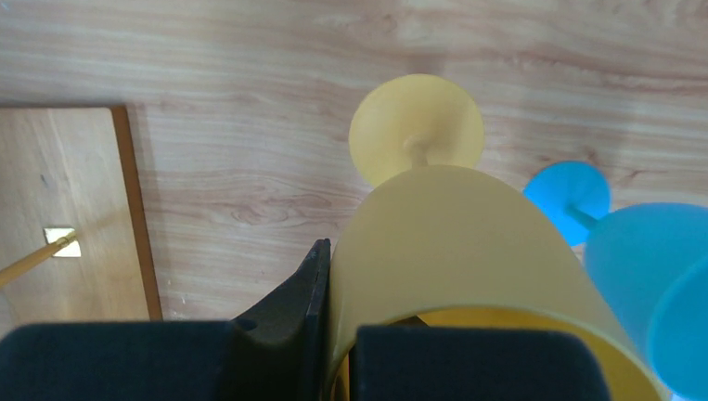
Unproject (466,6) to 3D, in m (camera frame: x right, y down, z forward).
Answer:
(0.080, -0.138, 0.281)

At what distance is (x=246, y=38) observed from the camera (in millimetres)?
291

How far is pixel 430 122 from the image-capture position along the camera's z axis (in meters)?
0.202

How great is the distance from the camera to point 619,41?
0.935ft

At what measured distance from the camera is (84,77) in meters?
0.301

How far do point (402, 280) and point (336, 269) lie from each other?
0.084 feet

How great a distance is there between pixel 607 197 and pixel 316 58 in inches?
10.03

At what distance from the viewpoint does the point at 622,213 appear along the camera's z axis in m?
0.220

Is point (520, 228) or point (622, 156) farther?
point (622, 156)

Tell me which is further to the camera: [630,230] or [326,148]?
[326,148]

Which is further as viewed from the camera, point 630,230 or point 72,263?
point 72,263

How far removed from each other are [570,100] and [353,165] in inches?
6.79

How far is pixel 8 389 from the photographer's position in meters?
0.030

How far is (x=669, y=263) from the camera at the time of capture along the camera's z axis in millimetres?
170

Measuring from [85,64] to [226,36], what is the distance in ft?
0.361

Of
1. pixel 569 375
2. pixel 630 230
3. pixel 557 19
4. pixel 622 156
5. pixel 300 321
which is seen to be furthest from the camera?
pixel 622 156

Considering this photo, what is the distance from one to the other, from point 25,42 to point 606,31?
42.6 centimetres

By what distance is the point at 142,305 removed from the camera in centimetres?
33.6

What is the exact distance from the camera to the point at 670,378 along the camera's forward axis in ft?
0.585

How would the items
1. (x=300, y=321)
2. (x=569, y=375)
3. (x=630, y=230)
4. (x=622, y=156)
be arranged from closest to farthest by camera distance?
1. (x=569, y=375)
2. (x=300, y=321)
3. (x=630, y=230)
4. (x=622, y=156)

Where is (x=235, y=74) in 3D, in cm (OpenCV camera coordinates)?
(-8.9, -9.4, 29.8)

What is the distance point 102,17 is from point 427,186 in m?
0.296

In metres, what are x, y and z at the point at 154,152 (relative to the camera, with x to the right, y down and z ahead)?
(-0.158, -0.038, 0.317)
